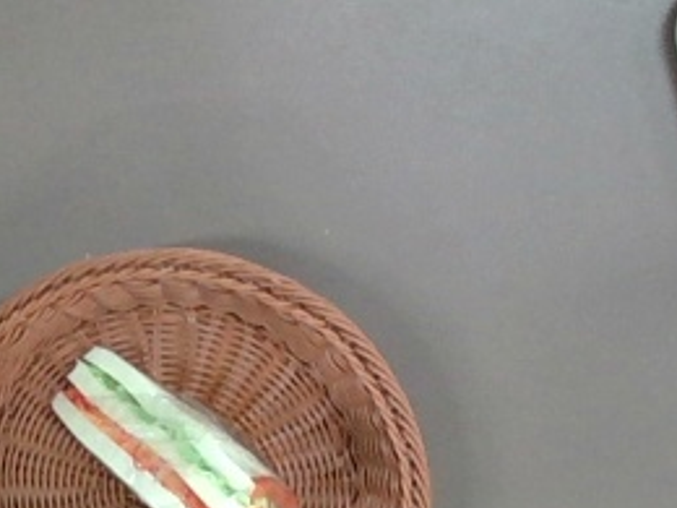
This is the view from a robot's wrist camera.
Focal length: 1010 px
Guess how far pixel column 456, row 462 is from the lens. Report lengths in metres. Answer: 0.624 metres
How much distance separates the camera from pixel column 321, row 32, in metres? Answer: 0.591 metres
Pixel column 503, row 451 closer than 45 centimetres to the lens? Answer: No
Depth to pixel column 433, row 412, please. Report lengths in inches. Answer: 24.4 inches
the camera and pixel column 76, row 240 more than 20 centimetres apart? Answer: Yes
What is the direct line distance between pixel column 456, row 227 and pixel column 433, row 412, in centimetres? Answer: 11.2 centimetres
